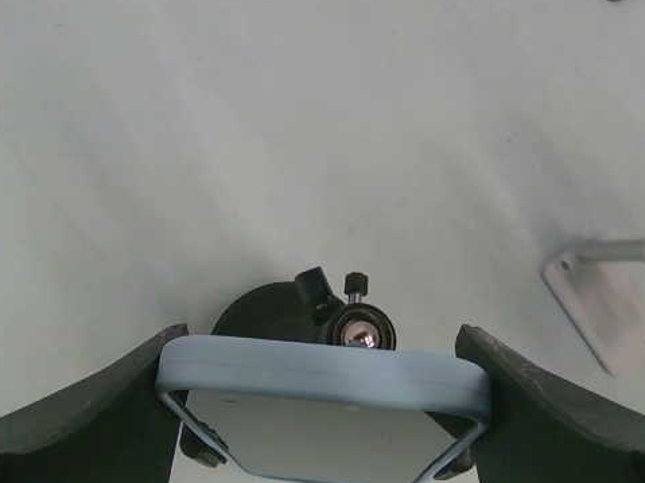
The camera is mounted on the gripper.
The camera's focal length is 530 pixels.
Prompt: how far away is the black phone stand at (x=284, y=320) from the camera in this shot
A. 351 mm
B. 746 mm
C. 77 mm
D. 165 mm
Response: A. 351 mm

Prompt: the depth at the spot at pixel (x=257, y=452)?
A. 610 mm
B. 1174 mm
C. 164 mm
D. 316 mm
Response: C. 164 mm

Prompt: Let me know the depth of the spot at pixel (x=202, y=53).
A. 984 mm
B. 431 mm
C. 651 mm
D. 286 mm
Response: B. 431 mm

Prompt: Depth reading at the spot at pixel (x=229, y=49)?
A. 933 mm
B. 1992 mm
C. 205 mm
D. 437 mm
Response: D. 437 mm

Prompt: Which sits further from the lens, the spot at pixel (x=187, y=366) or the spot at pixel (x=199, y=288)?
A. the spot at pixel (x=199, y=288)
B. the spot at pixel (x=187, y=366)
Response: A. the spot at pixel (x=199, y=288)

